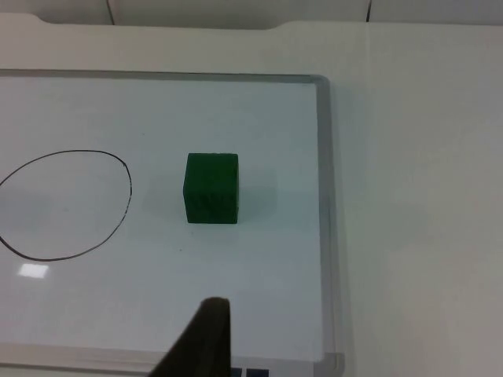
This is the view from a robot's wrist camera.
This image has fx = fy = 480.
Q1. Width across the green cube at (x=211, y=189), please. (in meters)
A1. 0.05 m.

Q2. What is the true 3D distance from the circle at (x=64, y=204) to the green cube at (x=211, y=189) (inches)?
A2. 7 in.

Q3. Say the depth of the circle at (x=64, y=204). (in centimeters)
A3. 50 cm.

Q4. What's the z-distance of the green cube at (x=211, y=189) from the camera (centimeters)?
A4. 43 cm.

